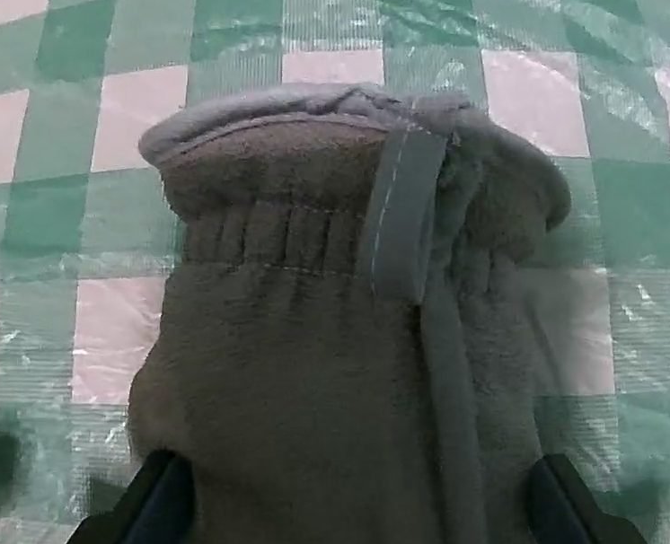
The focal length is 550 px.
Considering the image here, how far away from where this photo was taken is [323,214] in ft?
0.36

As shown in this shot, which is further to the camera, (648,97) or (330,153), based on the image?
(648,97)

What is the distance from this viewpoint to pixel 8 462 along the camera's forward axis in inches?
5.22

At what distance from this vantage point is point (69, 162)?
156 millimetres

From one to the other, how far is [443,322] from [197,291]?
5.1 centimetres

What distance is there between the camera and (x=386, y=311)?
0.355 feet

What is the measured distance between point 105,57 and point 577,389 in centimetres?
17.5

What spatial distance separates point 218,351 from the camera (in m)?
0.11

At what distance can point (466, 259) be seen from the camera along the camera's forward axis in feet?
0.37

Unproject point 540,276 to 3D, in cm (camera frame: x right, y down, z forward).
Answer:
(5.5, 0.1, 14.1)

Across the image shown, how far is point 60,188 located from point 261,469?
0.11 m

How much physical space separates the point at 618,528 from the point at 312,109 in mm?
96

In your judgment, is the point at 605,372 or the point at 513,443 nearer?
the point at 513,443

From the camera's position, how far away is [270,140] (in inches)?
4.19

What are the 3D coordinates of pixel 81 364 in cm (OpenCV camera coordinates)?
(-7.1, 2.4, 14.1)

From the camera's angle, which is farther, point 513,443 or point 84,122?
point 84,122

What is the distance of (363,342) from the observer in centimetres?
10.7

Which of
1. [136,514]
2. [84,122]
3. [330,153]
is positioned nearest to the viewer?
[136,514]

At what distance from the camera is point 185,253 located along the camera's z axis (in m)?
0.12

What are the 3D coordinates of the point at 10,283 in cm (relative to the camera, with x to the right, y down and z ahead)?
(-9.8, 0.1, 14.7)

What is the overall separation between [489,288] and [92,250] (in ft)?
0.36

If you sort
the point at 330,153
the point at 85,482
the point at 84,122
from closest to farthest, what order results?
1. the point at 330,153
2. the point at 85,482
3. the point at 84,122

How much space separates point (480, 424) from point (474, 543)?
0.03 metres
